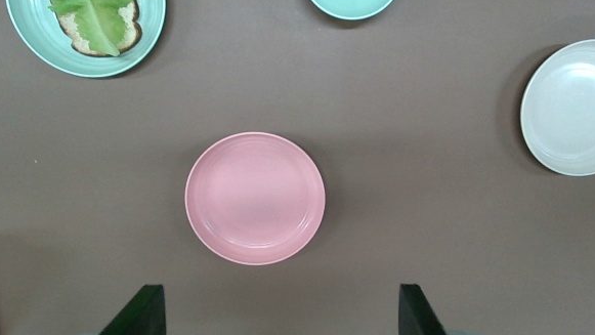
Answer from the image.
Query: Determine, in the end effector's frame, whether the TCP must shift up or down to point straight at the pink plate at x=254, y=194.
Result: down
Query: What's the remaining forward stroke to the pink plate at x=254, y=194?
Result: 16.5 in
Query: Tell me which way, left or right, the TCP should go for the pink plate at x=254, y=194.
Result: left
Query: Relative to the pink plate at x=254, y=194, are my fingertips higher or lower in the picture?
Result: lower
